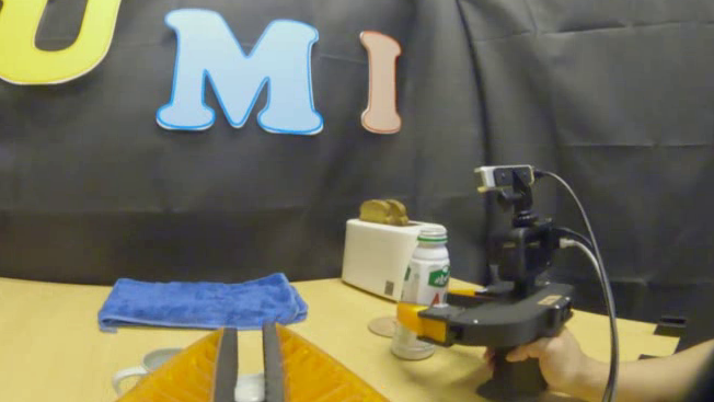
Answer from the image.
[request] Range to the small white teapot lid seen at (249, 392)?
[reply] Around 0.080 m.
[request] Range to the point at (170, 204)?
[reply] Around 0.651 m.
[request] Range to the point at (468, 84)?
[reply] Around 1.043 m.
